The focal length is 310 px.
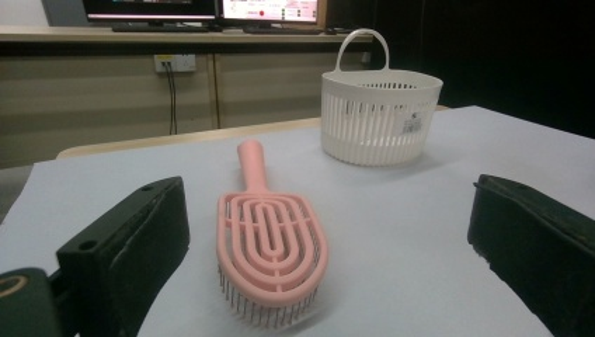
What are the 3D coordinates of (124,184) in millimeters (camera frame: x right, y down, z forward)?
(-187, 17, 327)

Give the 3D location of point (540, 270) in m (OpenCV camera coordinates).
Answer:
(0.055, 0.023, 0.068)

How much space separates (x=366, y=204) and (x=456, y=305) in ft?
0.41

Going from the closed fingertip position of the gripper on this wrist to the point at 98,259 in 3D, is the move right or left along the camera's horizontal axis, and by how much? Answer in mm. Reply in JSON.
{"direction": "left", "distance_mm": 47}

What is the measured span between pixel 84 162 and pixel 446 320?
410mm

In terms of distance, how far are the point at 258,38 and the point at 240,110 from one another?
14.91 inches

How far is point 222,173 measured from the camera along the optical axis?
35.9cm

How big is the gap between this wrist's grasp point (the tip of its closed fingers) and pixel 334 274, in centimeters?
13.7

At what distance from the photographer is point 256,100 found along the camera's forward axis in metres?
1.64

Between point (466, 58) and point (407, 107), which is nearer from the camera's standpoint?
point (407, 107)

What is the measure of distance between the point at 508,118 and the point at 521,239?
25.88 inches

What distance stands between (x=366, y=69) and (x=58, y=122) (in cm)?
159.5

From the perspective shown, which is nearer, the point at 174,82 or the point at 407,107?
the point at 407,107

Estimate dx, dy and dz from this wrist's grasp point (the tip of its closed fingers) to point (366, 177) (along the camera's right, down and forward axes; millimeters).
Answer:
(73, 3, 251)

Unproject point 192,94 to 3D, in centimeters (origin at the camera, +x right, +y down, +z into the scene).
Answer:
(-50.0, -35.2, 144.7)

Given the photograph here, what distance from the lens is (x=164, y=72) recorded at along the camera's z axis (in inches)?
52.29

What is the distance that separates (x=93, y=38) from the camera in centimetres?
113.3

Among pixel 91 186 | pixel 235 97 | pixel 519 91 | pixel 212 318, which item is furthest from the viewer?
pixel 235 97

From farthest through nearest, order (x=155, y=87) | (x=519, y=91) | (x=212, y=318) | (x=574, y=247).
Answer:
(x=155, y=87), (x=519, y=91), (x=212, y=318), (x=574, y=247)

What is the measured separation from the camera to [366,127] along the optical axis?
0.36 meters

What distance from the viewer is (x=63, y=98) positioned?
3.988 feet

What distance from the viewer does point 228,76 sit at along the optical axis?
151.0 centimetres

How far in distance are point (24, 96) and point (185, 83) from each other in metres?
0.59

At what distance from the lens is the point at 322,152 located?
42.4cm

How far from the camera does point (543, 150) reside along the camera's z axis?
461 millimetres

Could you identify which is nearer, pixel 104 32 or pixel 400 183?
pixel 400 183

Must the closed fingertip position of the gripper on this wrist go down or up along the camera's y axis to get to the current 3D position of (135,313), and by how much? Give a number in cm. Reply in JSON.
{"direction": "down", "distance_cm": 2.4}
